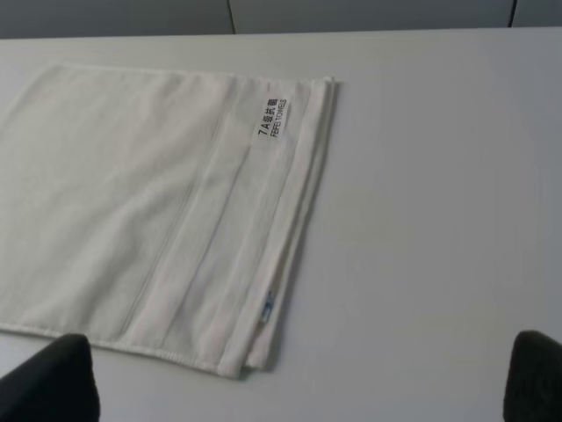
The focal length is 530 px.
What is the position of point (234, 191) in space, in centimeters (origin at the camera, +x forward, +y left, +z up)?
(49.0, 4.5, 2.0)

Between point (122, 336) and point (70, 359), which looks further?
point (122, 336)

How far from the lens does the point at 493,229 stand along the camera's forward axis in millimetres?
437

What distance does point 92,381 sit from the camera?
0.372ft

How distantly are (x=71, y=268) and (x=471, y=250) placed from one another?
330 mm

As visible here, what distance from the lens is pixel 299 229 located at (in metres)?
0.456

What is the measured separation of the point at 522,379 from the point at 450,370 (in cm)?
27.4

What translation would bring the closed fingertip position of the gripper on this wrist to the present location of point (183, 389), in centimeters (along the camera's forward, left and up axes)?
(26.2, 7.3, -9.5)

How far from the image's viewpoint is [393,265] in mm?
426

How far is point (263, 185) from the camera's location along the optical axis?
491 millimetres

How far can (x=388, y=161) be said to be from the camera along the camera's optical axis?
49.4 centimetres

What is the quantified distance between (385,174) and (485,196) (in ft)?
0.281

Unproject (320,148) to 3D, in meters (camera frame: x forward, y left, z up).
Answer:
(0.513, -0.035, 0.062)

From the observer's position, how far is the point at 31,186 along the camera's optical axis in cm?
52.0

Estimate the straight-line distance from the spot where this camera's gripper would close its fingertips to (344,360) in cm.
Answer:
27.6

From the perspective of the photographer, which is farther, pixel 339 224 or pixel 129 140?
pixel 129 140

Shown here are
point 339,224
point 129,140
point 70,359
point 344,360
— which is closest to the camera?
point 70,359

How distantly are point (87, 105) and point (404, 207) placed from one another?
362 mm

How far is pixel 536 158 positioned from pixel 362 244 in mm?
180

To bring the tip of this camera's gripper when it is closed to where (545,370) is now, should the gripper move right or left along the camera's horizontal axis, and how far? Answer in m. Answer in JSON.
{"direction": "right", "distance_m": 0.049}

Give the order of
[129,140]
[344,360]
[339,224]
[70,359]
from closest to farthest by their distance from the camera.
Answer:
[70,359] → [344,360] → [339,224] → [129,140]

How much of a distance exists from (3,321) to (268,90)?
1.088 feet

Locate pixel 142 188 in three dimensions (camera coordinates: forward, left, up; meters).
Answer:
(0.503, 0.132, 0.023)

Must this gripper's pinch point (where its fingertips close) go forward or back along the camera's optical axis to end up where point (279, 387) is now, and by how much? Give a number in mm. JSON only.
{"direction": "forward", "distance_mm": 255}

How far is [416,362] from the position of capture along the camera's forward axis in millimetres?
377

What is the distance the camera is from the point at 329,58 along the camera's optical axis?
60.1 centimetres

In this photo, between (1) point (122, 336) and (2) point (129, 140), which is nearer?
(1) point (122, 336)
